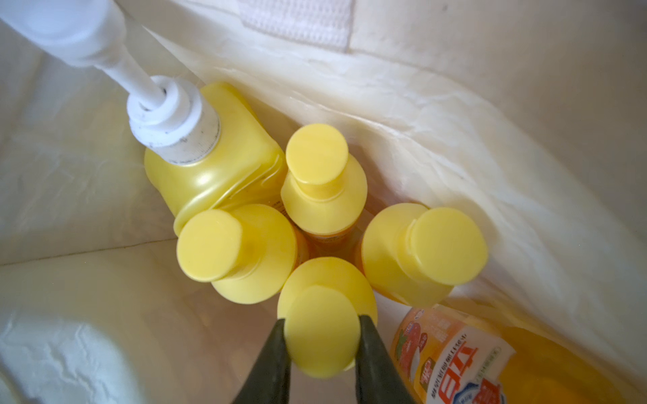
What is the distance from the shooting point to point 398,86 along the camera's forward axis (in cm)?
7.1

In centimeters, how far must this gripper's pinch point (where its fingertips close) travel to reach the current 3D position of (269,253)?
4.5

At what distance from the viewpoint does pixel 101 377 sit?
4.22 inches

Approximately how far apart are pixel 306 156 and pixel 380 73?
0.136 ft

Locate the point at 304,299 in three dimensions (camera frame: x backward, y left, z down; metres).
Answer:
(-0.082, 0.006, 0.033)

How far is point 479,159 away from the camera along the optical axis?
0.072m

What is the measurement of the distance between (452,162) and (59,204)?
0.623 ft

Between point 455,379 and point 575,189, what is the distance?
15.0 centimetres

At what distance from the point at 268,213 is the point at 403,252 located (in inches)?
3.07

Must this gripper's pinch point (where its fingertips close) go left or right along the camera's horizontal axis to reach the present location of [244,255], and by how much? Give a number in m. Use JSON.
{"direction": "left", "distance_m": 0.034}

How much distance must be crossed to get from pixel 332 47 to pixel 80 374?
16.8 cm

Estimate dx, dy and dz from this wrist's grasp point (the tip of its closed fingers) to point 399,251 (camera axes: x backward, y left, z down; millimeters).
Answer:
(-5, -34, -30)

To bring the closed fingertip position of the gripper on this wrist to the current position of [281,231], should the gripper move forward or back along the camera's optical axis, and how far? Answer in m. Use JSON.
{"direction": "forward", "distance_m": 0.034}

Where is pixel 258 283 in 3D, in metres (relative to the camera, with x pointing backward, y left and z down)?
(-0.118, 0.033, 0.040)

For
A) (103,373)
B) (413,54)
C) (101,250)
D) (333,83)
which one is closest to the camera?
(413,54)

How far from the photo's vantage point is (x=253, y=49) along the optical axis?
0.088 meters

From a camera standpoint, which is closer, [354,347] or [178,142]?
[354,347]

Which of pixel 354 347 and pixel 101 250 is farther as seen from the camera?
pixel 101 250

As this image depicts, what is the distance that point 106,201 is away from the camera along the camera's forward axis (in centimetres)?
14.1

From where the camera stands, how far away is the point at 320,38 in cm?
6.9

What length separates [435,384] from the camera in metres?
0.166

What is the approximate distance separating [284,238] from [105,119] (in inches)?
4.32

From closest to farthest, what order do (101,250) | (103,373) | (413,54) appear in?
1. (413,54)
2. (103,373)
3. (101,250)

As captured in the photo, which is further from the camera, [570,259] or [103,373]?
[103,373]

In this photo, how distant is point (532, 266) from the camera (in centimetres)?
9.0

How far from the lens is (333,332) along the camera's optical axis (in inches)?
3.11

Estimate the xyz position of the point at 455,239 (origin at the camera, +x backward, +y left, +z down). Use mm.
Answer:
(-84, -49, 14)
